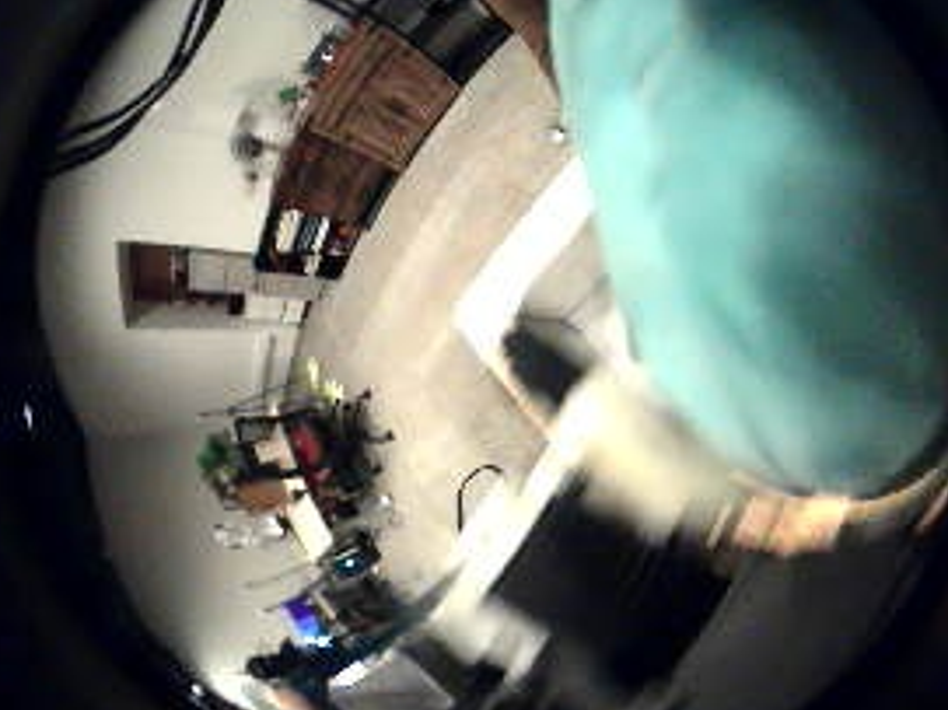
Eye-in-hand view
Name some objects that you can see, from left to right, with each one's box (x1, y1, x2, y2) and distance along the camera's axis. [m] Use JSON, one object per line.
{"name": "wooden cabinet", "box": [255, 21, 458, 276], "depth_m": 1.305}
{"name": "desk", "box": [451, 157, 630, 427], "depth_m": 0.375}

